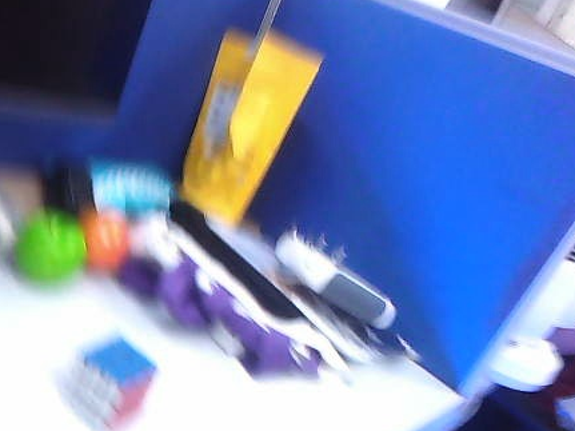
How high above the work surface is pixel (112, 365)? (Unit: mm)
57
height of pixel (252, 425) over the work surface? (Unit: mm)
0
